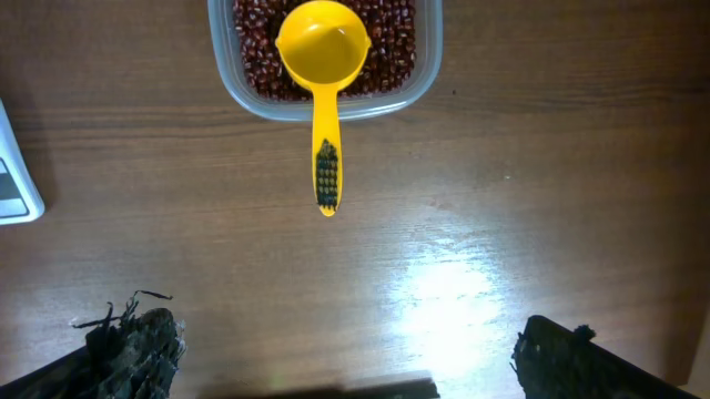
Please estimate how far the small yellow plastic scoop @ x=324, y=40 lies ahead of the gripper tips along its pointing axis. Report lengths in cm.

22.8

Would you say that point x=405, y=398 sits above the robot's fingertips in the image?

no

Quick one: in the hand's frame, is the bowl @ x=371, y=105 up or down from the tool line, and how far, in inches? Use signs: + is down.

-0.9

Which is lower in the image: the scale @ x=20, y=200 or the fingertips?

the fingertips

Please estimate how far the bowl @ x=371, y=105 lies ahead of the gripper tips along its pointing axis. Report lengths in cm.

20.1

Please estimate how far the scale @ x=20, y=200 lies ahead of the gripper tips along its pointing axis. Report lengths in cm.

21.1

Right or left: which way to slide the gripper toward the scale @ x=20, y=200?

left

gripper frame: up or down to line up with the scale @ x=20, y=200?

down

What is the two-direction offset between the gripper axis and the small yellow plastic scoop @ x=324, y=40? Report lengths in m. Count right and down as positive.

-0.023, -0.068

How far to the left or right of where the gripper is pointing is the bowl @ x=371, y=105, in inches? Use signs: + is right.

0.5

